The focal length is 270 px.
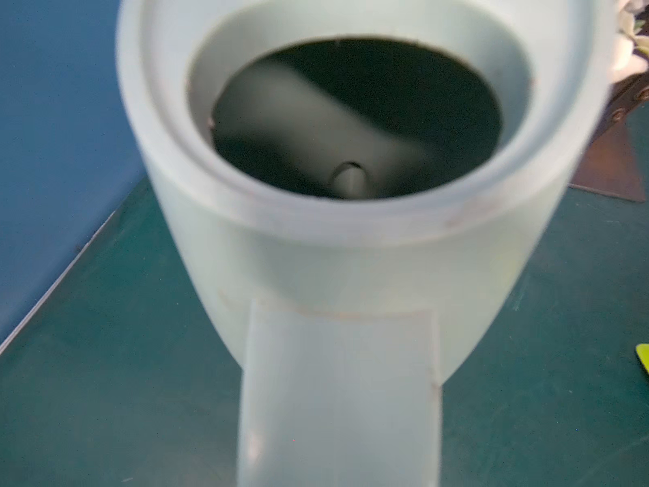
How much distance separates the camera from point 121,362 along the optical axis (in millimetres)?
191

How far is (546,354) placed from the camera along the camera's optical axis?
205 millimetres

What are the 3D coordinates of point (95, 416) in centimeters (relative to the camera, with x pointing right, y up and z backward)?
(-15.2, -10.7, -17.8)

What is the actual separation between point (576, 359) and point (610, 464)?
6.6cm

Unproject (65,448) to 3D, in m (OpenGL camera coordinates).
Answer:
(-0.166, -0.123, -0.171)

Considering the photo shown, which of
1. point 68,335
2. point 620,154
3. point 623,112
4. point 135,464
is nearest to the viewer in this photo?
point 135,464

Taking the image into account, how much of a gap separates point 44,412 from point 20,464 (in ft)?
0.092

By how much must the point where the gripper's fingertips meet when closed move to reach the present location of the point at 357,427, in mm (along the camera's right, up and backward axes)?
(3, 31, 57)

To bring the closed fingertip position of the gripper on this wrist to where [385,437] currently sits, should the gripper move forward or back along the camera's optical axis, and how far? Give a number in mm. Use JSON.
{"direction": "back", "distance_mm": 50}

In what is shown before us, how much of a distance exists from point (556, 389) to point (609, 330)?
7.2 centimetres

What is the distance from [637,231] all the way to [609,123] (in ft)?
0.320

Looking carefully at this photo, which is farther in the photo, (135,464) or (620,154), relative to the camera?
(620,154)

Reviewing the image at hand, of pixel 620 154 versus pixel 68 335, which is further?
pixel 620 154

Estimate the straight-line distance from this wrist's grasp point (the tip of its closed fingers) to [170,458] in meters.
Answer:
0.148

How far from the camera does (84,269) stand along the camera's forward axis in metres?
0.213

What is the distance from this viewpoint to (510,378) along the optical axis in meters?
0.198

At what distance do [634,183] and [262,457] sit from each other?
15.83 inches

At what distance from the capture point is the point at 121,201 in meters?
0.238

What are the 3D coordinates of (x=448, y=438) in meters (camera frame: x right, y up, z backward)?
(0.086, -0.127, -0.182)

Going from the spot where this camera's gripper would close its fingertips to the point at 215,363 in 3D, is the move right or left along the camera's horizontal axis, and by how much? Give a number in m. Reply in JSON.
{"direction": "left", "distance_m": 0.079}

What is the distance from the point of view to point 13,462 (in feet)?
0.549

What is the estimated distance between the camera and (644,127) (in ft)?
0.989

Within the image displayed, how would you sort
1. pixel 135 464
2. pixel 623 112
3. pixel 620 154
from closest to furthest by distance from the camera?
pixel 135 464 < pixel 623 112 < pixel 620 154

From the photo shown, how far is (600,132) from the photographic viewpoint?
0.259 m

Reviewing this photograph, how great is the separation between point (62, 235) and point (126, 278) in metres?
0.070

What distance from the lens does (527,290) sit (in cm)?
22.3

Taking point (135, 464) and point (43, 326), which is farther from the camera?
point (43, 326)
